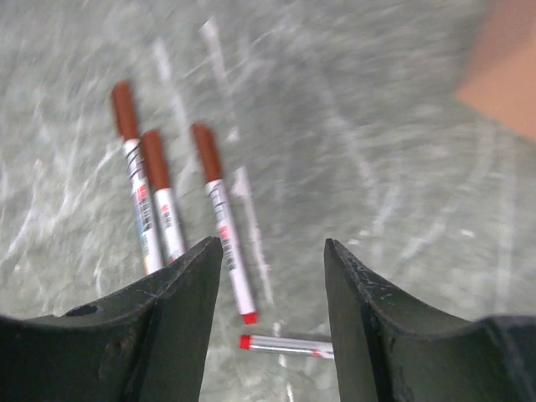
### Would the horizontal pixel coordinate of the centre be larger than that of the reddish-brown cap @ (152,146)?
Yes.

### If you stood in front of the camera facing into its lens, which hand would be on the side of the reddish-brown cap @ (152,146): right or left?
Right.

